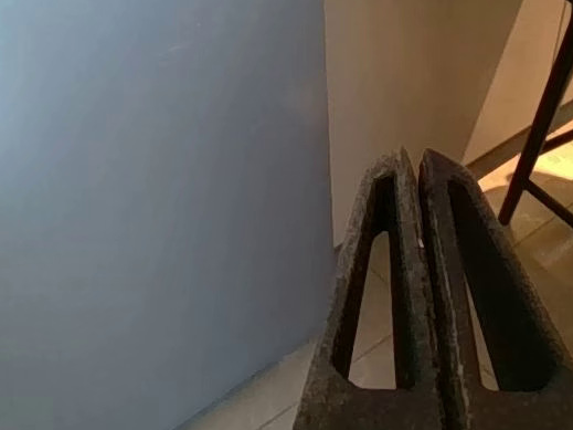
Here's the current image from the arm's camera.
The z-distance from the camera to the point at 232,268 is 1004 millimeters.
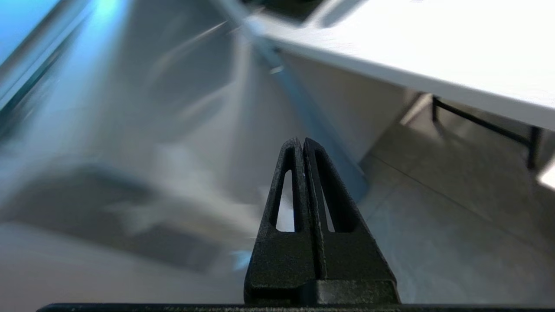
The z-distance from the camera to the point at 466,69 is 397 millimeters.
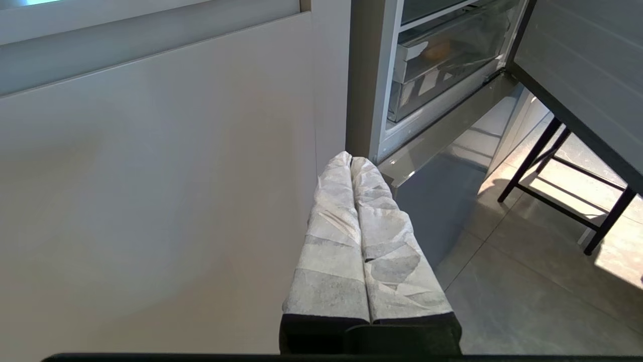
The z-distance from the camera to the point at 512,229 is 1460 millimeters.
